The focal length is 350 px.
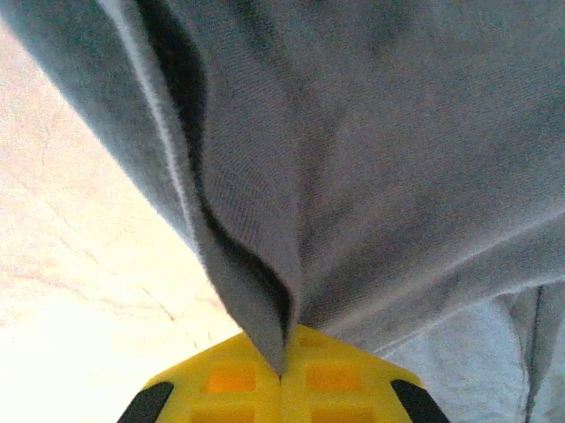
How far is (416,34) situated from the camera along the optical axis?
3.40 inches

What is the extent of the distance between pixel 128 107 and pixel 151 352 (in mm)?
126

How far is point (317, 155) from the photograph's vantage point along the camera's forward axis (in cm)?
9.8

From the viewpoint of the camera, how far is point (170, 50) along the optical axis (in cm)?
7.3

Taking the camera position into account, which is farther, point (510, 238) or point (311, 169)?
point (510, 238)

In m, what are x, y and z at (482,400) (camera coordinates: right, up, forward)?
(0.127, -0.117, 0.212)

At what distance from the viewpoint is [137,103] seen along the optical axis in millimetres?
83

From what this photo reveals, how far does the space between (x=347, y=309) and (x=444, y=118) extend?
0.07m

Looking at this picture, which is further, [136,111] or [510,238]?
[510,238]

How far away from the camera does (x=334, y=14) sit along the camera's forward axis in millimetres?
81

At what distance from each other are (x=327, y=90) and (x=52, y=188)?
89 mm

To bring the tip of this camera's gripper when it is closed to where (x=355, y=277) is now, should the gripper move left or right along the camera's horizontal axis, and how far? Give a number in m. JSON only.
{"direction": "right", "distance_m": 0.025}

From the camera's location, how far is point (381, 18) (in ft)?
0.27

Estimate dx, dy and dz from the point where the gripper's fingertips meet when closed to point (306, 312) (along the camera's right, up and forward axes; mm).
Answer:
(9, 2, 22)

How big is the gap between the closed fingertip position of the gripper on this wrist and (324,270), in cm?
3.0

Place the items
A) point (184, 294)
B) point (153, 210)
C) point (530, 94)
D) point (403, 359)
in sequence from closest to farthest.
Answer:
1. point (530, 94)
2. point (153, 210)
3. point (184, 294)
4. point (403, 359)

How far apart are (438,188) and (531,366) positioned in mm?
150

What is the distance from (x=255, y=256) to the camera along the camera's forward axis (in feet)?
0.28

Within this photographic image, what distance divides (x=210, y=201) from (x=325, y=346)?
41mm

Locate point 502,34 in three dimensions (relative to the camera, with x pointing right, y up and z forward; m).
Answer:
(0.058, 0.046, 0.088)

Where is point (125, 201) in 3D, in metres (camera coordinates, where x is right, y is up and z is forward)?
(-0.050, 0.004, 0.113)

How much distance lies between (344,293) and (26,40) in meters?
0.11

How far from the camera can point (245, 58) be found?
7.9cm

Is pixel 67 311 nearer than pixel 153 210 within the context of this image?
No

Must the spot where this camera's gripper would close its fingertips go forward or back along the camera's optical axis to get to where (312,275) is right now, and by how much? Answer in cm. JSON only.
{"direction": "forward", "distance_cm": 2.0}

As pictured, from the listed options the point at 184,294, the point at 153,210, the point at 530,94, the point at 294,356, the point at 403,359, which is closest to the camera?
the point at 294,356

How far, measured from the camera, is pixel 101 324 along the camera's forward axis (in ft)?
0.49
